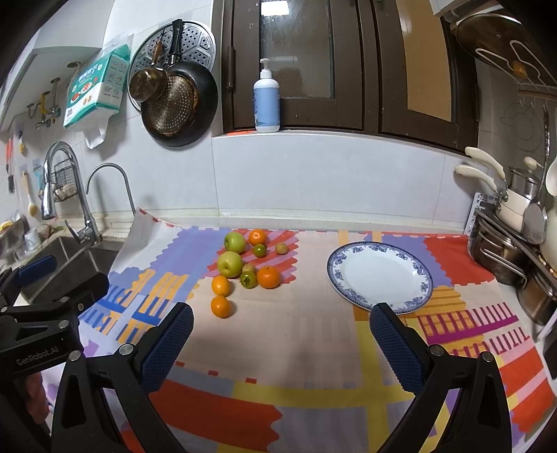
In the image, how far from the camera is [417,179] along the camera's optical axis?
442mm

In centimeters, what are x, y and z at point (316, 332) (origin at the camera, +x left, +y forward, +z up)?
(-5.1, 28.5, -13.2)

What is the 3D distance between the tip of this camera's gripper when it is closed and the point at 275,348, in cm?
17.2

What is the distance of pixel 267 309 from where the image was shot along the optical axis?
0.327 meters

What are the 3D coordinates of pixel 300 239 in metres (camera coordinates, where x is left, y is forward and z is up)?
(-0.045, 0.510, 0.000)

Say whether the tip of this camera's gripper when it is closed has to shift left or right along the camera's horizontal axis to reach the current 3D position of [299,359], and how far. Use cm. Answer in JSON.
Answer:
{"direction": "right", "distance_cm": 2.2}

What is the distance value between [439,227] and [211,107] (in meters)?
0.660

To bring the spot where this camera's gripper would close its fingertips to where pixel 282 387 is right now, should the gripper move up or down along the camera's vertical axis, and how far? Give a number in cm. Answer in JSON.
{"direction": "down", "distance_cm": 13.8}

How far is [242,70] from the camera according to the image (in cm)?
41.9

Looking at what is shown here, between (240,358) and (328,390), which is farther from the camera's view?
(240,358)

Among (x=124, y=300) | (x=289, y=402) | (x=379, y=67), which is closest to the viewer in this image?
(x=289, y=402)

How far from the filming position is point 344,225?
51.3 cm

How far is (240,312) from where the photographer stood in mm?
320

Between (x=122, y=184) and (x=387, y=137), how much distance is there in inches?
31.60

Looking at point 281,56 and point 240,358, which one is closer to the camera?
point 240,358

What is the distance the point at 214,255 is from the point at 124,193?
1.394 feet

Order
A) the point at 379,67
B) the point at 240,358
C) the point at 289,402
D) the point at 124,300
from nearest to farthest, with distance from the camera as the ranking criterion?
the point at 289,402 < the point at 240,358 < the point at 124,300 < the point at 379,67

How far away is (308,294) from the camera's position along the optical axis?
0.354 m

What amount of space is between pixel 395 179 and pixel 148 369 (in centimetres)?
54.7

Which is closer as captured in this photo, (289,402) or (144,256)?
(289,402)

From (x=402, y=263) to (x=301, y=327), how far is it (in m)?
0.271

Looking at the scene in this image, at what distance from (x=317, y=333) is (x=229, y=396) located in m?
0.149

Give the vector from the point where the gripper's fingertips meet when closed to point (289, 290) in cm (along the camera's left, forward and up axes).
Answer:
(-1.2, 23.7, -5.0)

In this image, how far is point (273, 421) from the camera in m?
0.172

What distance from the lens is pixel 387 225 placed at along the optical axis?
1.630 ft

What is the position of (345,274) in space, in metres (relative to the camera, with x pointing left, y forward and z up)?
(-0.121, 0.390, -0.066)

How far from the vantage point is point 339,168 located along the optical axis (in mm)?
463
